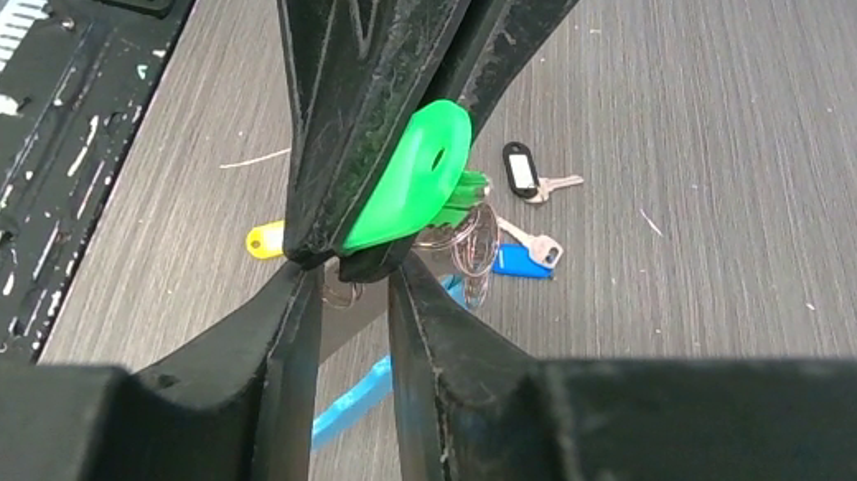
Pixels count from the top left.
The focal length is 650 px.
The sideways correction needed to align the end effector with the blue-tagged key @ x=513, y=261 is 103 millimeters right.
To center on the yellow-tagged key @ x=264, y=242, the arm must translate left.
